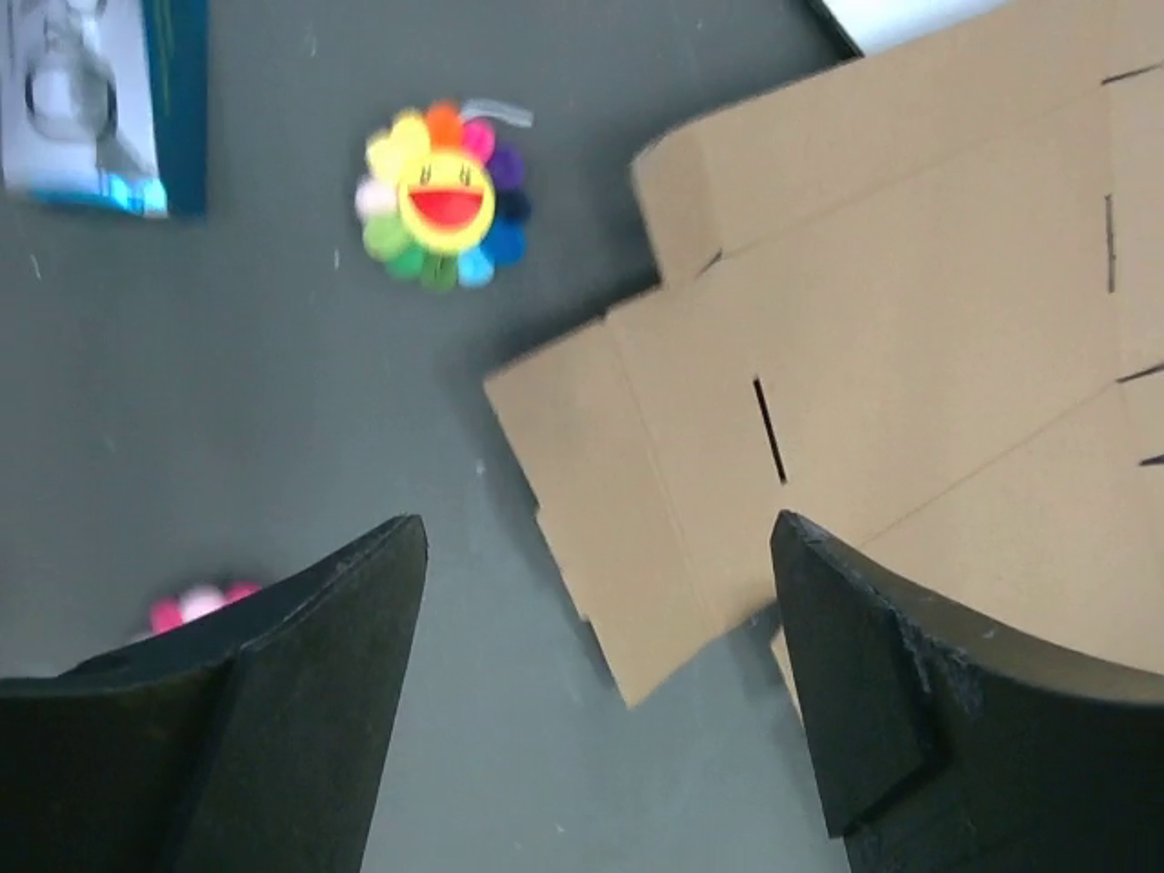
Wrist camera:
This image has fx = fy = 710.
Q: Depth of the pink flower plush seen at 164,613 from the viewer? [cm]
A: 27.7
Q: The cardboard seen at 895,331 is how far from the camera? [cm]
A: 37.7
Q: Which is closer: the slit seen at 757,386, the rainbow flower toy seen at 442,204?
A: rainbow flower toy
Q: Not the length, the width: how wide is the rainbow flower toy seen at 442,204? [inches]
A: 2.7
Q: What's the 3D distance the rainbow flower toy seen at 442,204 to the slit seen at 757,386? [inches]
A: 6.5
